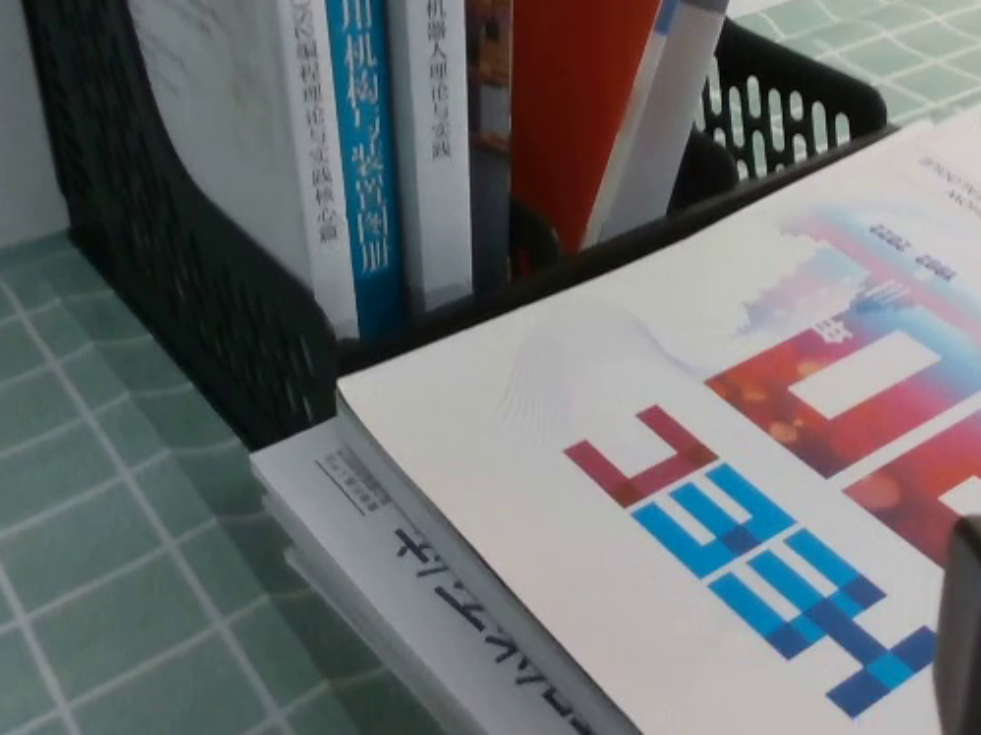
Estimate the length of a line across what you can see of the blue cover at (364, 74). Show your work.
True span ≈ 1.5 cm
Endpoints: (336, 77), (387, 73)
Span in pixels = √((387 − 336)² + (77 − 73)²) = 51 px
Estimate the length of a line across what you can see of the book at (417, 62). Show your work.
True span ≈ 2.1 cm
Endpoints: (390, 64), (464, 61)
Span in pixels = √((464 − 390)² + (64 − 61)²) = 74 px
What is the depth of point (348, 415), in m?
0.324
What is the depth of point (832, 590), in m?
0.279
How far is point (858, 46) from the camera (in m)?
0.770
